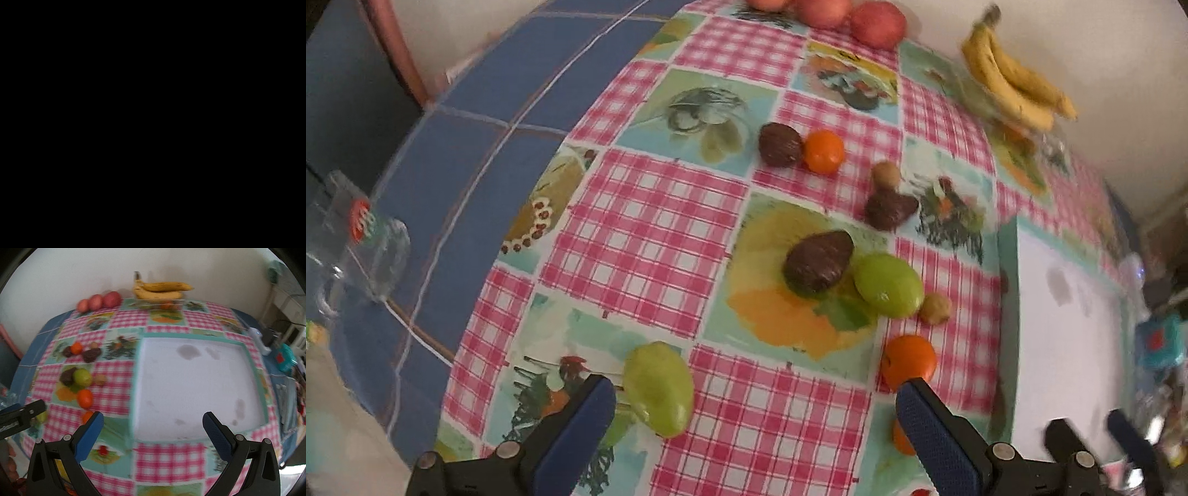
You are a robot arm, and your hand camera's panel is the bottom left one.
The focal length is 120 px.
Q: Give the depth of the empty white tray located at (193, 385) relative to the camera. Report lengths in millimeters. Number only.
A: 225
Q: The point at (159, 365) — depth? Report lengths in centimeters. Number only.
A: 25.0
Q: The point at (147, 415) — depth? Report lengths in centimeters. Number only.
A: 20.2
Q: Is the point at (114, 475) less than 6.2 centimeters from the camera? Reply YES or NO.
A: NO
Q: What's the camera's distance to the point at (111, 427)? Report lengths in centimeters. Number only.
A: 19.5
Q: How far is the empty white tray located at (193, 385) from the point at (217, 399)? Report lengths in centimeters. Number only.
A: 5.8
